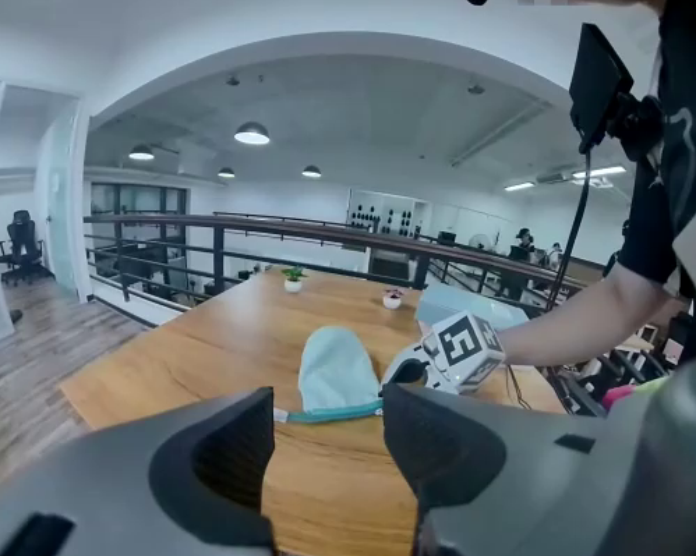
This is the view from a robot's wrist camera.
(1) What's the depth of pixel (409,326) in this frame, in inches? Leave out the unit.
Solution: 25.0
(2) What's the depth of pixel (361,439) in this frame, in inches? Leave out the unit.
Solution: 10.1
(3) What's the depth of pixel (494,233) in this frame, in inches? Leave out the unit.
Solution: 217.0
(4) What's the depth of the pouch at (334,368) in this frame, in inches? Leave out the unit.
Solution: 14.0
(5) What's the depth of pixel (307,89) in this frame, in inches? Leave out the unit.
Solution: 112.4
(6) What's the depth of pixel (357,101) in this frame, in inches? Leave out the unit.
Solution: 125.0
